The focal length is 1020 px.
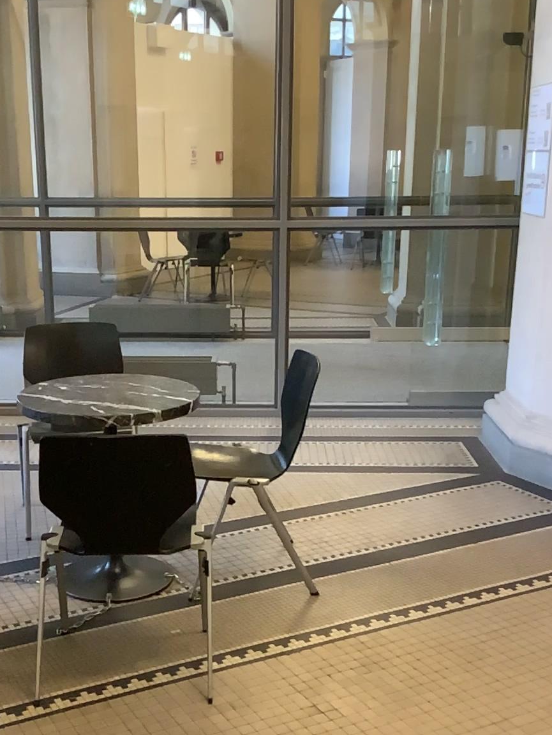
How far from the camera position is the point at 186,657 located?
3.14m

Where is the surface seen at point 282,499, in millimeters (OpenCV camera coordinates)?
(28, 596, 4574)

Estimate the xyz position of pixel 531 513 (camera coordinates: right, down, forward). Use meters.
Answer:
(1.11, 0.64, 4.45)

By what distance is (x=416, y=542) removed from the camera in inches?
161

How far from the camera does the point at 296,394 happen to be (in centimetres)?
362

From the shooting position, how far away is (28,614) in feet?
11.1

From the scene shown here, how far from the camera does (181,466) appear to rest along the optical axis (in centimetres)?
282

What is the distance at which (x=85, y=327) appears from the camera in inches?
178

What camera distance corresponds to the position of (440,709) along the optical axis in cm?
285

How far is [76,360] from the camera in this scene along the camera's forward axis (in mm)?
4404

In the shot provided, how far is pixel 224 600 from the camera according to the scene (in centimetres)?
355
